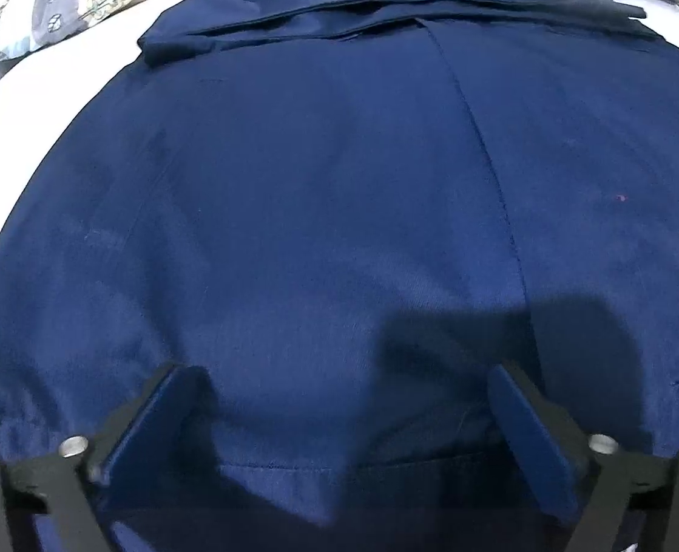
please estimate depth for the spot at (552, 351)
Use metres. Roughly is fine. Answer in JSON.

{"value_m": 0.10}

How far from the camera would you say the spot at (128, 373) is? Use metres. Roughly is fine. Answer in JSON.

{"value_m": 0.11}

Can you tell how far the spot at (80, 193) is from the camera? Use metres. Roughly is fine. Answer in JSON.

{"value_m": 0.14}

am i right that the spot at (129, 95) is further from camera than the spot at (241, 337)
Answer in JSON.

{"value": true}

If I drew a straight line from the spot at (241, 337) to the spot at (280, 532), how long would it be? Use metres. Roughly is fine. Answer in JSON.

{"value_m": 0.06}

